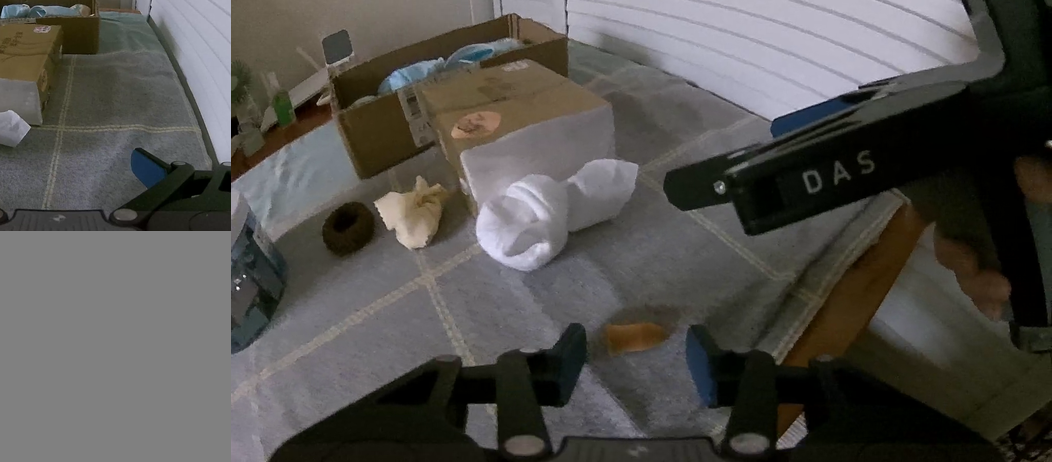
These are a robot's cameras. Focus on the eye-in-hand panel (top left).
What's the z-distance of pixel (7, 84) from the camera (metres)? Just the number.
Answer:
0.19
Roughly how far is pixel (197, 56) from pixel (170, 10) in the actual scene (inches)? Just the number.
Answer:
6
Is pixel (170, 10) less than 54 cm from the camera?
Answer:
yes
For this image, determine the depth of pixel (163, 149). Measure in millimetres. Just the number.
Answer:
221
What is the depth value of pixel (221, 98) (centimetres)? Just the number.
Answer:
23
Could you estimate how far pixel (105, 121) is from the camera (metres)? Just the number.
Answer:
0.24
